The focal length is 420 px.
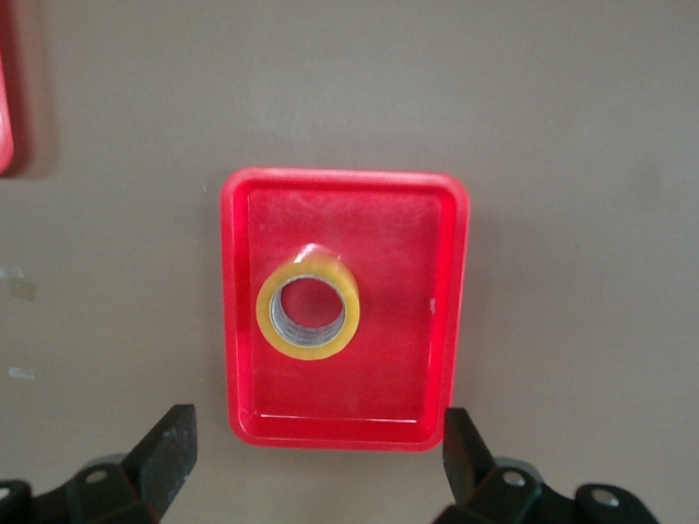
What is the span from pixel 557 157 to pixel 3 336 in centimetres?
69.5

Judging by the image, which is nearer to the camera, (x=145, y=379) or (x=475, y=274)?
(x=475, y=274)

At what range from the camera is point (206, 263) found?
49.7 centimetres

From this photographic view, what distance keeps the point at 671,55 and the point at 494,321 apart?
1.110 ft

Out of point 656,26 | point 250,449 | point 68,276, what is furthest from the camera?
point 250,449

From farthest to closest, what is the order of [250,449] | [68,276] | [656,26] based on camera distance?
[250,449], [68,276], [656,26]

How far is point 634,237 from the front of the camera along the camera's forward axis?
48.4cm

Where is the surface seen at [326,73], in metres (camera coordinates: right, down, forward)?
(-0.028, -0.202, 0.447)

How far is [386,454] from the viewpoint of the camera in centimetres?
55.5

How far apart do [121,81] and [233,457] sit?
47.6 cm

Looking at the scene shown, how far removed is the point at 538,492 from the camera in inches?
3.96

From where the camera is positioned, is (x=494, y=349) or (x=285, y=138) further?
(x=494, y=349)

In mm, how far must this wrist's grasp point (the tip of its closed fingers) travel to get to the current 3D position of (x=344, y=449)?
390

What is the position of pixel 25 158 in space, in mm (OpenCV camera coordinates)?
(-368, -118, 471)

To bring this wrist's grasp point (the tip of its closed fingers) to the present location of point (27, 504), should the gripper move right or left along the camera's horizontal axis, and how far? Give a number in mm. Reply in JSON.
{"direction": "left", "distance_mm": 67}

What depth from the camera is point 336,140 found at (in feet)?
1.518

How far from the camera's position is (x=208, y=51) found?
0.443 meters

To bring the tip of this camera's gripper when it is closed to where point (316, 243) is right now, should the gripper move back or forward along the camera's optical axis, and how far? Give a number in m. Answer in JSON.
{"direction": "forward", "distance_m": 0.326}

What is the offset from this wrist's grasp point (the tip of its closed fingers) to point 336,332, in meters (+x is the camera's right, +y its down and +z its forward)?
(-0.006, 0.016, 0.303)

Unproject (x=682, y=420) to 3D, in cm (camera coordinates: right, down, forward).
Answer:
(42.3, 20.2, 53.8)

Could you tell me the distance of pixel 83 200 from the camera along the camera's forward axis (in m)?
0.481

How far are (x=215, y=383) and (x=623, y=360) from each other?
1.673 feet

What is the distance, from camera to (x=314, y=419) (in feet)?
1.770

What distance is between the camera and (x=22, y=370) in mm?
532

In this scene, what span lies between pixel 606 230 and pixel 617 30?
0.692 ft

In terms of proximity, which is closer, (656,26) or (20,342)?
(656,26)

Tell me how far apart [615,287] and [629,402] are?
0.157 meters
